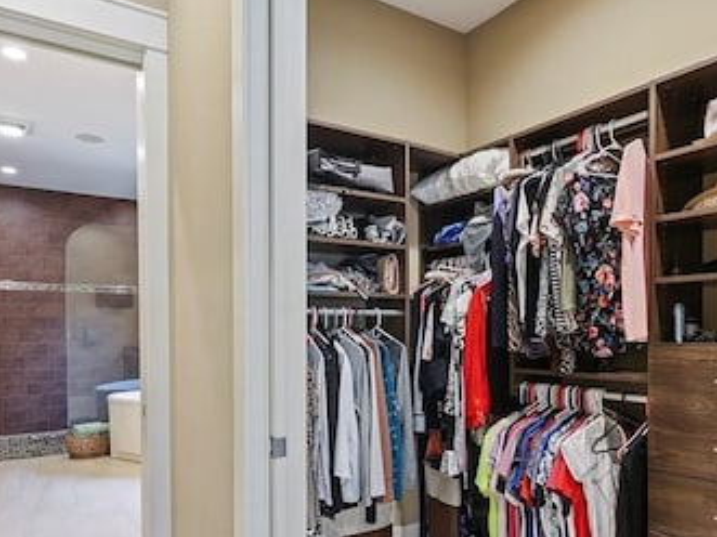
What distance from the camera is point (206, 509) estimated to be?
5.72 feet

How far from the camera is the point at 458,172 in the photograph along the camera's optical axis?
2784 mm

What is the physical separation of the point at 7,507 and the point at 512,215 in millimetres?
3472

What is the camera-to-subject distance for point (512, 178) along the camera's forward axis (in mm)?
2469

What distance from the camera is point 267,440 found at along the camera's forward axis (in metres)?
1.50

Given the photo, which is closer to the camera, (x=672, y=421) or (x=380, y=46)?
(x=672, y=421)

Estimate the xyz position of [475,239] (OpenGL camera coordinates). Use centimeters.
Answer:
(52, 11, -260)

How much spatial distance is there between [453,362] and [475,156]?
951mm

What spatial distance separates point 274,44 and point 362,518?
5.75 ft

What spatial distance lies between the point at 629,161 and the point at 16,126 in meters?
4.05

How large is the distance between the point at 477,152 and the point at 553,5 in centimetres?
69

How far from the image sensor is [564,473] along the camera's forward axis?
6.53ft

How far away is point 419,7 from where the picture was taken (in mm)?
2966

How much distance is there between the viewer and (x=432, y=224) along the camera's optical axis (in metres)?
3.07

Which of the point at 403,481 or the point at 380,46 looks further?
the point at 380,46

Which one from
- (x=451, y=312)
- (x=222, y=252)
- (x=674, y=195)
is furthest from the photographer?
(x=451, y=312)

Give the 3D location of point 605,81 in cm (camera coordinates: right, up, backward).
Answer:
(100, 74, -245)

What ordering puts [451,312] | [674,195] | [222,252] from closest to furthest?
[222,252] → [674,195] → [451,312]

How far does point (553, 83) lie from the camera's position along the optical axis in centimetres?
267

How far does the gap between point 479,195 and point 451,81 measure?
2.27 feet

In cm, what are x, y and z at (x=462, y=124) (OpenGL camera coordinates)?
(54, 72, -314)

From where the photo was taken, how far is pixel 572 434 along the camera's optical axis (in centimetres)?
205

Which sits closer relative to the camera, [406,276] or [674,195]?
[674,195]
